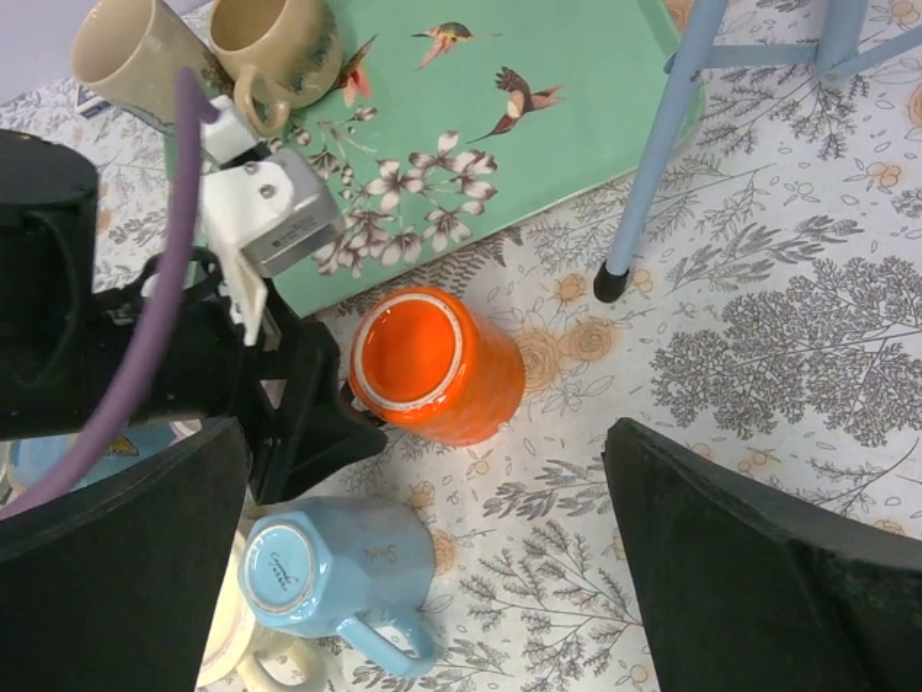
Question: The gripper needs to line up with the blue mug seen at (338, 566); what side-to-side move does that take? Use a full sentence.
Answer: In the left-right direction, the blue mug seen at (338, 566) is displaced from the claw by 46 millimetres left.

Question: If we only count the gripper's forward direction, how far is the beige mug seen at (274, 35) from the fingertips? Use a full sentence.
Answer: In the pointing direction, the distance still to close between the jaws and the beige mug seen at (274, 35) is 415 millimetres.

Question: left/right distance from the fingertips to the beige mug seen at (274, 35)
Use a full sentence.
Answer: The horizontal offset in the image from the tool tip to the beige mug seen at (274, 35) is 118 millimetres left.

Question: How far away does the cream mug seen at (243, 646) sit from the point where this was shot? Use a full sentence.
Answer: The cream mug seen at (243, 646) appears at a camera distance of 363 millimetres.

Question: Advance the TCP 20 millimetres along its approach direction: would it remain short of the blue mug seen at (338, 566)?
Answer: Yep.

